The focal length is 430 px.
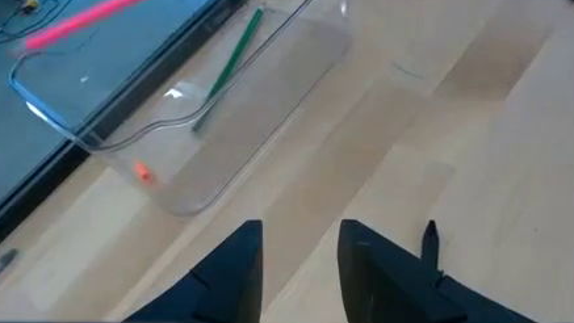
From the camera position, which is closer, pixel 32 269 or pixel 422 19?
pixel 32 269

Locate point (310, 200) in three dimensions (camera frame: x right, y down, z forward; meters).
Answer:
(0.017, 0.028, 0.312)

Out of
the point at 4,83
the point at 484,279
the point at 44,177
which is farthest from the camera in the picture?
the point at 4,83

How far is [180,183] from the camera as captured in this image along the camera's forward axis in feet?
1.153

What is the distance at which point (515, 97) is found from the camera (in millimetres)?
321

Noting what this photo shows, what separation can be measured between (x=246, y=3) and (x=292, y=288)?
1.081 feet

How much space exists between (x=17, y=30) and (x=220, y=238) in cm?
293.3

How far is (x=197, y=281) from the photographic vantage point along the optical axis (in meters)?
0.072

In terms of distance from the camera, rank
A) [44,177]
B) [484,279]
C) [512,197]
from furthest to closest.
1. [44,177]
2. [512,197]
3. [484,279]

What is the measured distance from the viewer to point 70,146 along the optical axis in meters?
0.398

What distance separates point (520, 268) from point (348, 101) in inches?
6.92

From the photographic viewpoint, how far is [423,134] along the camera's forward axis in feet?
1.054

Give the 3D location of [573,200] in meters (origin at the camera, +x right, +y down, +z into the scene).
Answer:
(0.174, 0.024, 0.267)

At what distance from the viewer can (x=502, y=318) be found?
0.062 metres

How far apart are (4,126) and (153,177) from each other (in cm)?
211.7

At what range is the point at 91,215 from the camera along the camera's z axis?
35.5 centimetres

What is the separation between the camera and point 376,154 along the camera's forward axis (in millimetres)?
321

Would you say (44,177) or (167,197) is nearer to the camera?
(167,197)

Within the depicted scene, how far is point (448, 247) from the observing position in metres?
0.269

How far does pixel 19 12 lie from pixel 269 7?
9.800 ft

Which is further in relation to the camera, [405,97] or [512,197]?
[405,97]

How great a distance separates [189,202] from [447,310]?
0.961 ft

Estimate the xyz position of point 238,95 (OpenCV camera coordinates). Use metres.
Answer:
(-0.046, -0.061, 0.395)
